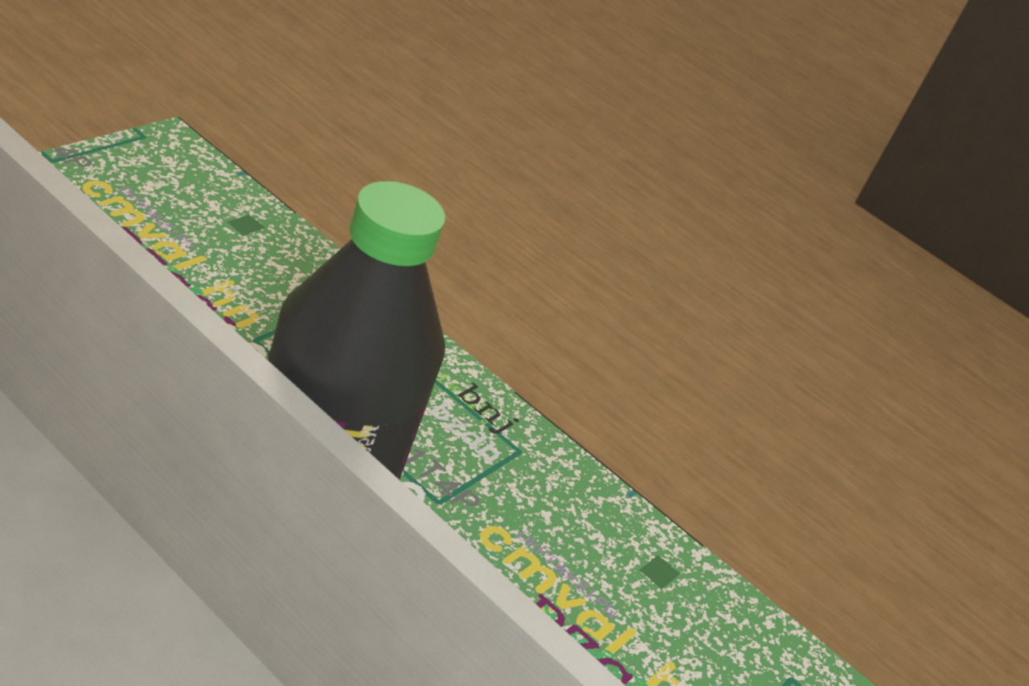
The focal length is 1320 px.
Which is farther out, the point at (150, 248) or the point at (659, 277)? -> The point at (659, 277)
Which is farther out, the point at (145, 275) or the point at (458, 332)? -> The point at (458, 332)
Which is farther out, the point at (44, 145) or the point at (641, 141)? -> The point at (641, 141)
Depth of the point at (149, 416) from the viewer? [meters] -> 0.50 meters
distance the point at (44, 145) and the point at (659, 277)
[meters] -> 1.09 meters
